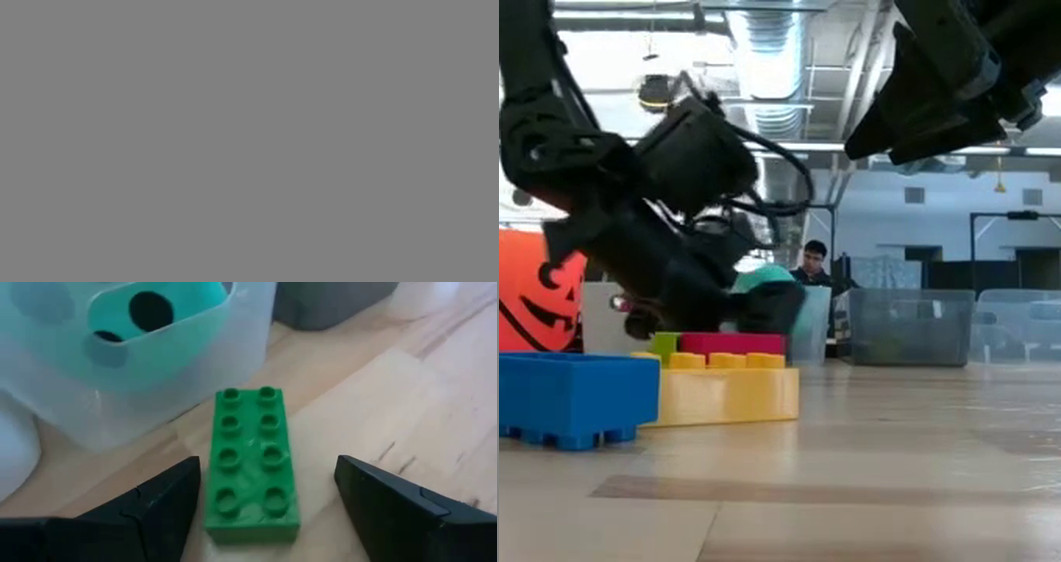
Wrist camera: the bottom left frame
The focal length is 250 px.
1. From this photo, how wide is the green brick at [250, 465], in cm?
approximately 3.0 cm
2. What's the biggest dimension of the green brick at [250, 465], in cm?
approximately 6.3 cm
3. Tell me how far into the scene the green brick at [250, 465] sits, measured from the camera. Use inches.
approximately 3.6 in
